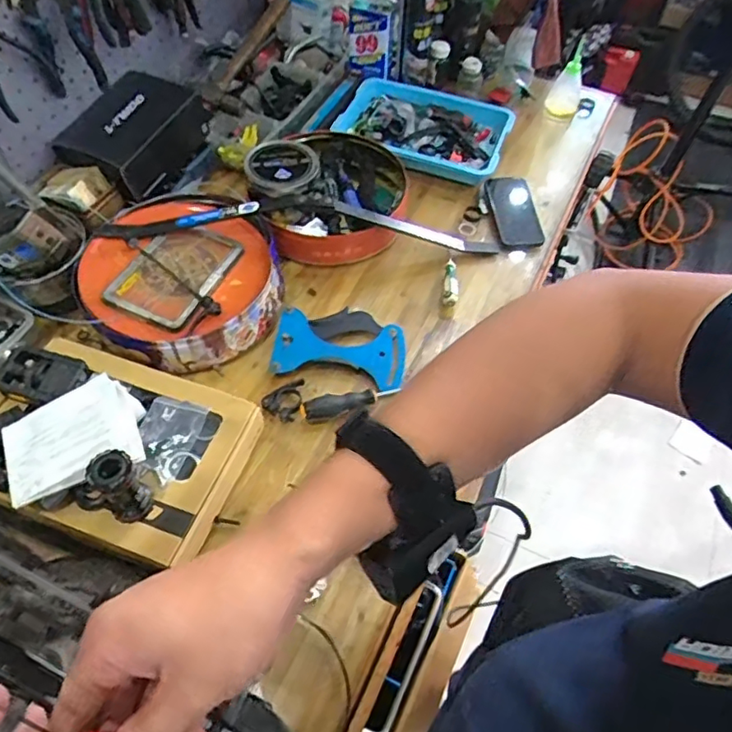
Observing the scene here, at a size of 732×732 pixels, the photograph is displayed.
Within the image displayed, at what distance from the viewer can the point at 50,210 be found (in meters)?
0.838

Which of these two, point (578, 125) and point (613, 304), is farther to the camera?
point (578, 125)

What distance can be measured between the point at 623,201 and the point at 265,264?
6.253 ft

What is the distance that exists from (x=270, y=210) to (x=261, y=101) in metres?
0.308

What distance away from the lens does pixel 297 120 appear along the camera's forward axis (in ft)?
3.881

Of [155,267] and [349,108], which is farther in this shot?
[349,108]

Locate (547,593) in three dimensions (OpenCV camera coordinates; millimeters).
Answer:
(141, 177, 451)

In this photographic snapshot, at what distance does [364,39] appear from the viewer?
1.165 meters

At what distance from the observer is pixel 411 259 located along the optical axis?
980 mm

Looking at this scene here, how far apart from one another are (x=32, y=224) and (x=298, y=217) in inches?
15.59

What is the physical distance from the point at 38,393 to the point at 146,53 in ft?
2.144

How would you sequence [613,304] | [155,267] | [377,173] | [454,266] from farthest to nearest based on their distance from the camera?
[377,173]
[454,266]
[155,267]
[613,304]

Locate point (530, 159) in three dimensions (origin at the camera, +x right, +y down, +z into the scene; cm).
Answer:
(37.5, -47.0, 132.0)

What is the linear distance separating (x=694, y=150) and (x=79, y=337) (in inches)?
96.98

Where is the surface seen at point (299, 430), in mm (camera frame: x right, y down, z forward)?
(-91, 89, 799)

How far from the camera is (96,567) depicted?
66.2cm

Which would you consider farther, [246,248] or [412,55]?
[412,55]

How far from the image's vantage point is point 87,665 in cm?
25.3

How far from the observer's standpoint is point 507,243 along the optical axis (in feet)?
3.439

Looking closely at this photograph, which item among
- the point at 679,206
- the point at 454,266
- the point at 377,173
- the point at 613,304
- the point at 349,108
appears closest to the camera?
the point at 613,304

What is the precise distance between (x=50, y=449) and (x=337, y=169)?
708 mm

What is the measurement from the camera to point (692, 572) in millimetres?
1521

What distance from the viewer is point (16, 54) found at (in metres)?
0.807
